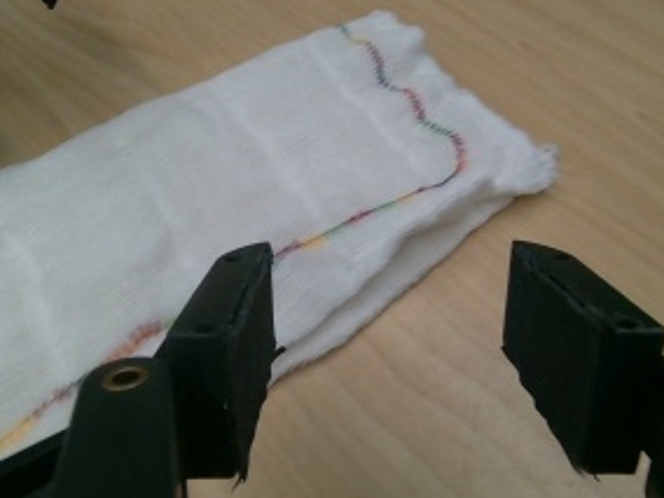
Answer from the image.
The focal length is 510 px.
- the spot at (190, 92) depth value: 8.8 inches
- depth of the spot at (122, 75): 10.0 inches
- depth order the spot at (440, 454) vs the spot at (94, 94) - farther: the spot at (94, 94)
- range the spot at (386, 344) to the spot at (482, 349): 1.3 inches
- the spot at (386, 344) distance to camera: 6.8 inches
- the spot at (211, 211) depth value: 7.3 inches
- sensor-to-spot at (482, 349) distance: 6.8 inches
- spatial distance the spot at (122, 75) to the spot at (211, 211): 4.6 inches
